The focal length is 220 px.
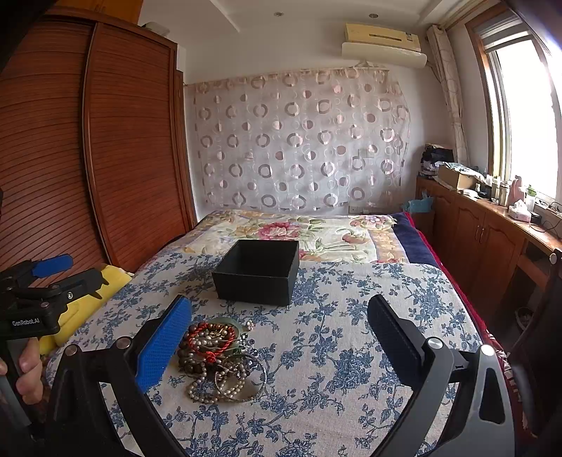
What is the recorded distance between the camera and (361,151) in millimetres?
1898

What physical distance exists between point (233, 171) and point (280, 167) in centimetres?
51.3

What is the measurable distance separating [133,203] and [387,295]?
1.172 meters

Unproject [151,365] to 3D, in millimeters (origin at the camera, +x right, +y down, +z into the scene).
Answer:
(-50, 50, 62)

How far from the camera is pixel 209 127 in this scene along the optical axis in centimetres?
203.6

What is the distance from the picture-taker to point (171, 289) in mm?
385

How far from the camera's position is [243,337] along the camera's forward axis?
27.3cm

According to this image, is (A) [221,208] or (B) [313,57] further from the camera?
(A) [221,208]

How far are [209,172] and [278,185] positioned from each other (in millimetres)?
788

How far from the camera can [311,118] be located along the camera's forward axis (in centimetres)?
186.2

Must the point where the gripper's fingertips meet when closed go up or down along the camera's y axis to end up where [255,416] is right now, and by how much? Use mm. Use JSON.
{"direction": "down", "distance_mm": 151}

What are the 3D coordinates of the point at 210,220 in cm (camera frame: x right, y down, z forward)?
(-49.1, -11.9, 147.3)

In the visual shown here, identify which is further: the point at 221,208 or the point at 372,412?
the point at 221,208

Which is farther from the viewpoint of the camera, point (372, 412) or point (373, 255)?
point (373, 255)

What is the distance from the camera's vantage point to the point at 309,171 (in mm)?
2078

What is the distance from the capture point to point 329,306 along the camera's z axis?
32.3 cm

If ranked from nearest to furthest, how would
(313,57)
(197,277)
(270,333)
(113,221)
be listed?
(270,333)
(197,277)
(113,221)
(313,57)

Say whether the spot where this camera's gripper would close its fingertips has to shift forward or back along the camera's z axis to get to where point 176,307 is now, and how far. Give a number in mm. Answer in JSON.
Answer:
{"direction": "back", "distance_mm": 36}

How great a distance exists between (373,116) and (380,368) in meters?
2.165

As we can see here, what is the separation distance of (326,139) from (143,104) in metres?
1.622

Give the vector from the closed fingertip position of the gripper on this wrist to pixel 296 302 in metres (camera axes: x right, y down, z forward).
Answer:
(0.026, 0.069, 0.212)

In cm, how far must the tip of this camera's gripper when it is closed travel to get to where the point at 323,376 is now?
15.8

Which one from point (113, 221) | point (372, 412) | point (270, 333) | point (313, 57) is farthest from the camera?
point (313, 57)

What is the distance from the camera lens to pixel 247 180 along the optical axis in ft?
7.273

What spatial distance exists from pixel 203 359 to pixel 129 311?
0.209 m

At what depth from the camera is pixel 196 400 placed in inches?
7.14

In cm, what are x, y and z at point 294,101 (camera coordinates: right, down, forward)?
(14.3, -132.7, 181.4)
